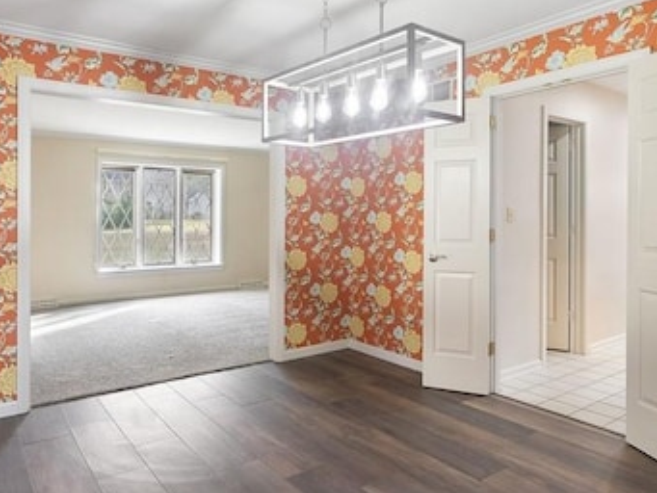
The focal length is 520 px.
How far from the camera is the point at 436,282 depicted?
3.91m

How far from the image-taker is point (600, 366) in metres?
4.49

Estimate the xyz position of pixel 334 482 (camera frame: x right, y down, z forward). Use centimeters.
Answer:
(2, 110, 251)

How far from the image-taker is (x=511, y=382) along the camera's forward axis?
4.03 metres

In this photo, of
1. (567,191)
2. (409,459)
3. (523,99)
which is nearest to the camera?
(409,459)

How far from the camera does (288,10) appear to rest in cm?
302

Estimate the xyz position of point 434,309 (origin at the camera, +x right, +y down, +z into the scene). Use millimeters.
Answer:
(783, 455, 3913)

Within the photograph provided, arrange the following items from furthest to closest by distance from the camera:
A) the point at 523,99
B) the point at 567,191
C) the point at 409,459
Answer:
the point at 567,191
the point at 523,99
the point at 409,459

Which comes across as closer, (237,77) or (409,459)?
(409,459)

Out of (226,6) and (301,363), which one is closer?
(226,6)

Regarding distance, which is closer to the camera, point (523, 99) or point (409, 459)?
point (409, 459)

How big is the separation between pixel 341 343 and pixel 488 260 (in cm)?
178

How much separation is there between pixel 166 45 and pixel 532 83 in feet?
8.30

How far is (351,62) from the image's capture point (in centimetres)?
205

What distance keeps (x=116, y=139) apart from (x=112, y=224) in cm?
127

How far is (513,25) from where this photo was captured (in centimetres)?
332

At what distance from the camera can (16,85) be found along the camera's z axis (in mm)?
3238

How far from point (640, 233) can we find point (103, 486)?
9.82 ft

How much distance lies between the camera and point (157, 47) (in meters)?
3.64

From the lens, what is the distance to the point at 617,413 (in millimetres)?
3416

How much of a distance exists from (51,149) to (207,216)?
2566mm

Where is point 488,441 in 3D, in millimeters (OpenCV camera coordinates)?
(883, 1077, 2969)

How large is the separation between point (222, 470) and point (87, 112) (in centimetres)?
446
